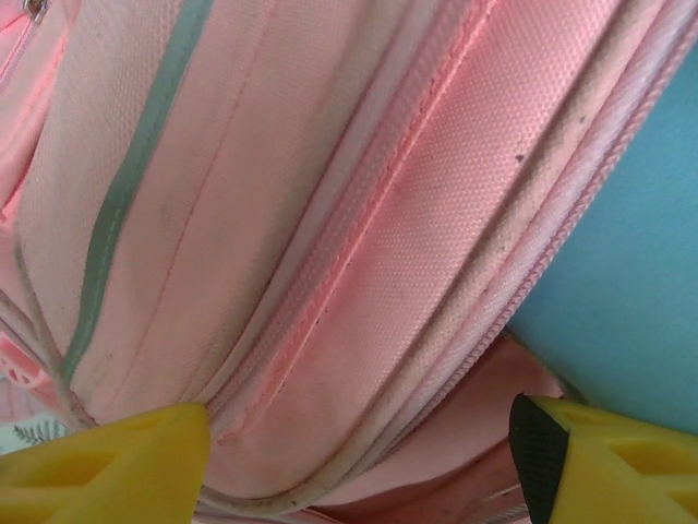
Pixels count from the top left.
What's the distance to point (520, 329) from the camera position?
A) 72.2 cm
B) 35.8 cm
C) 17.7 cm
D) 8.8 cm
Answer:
D
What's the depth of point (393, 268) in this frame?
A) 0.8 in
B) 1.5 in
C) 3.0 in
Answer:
C
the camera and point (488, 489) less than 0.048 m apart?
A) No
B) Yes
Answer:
A
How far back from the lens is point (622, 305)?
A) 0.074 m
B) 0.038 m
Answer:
A
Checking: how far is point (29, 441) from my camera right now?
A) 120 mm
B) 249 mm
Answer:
B
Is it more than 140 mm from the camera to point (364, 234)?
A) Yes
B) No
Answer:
B
